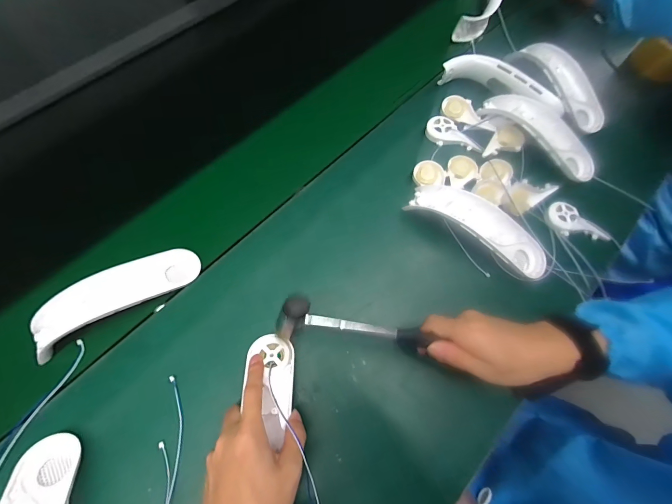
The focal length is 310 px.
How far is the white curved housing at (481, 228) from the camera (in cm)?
41.1
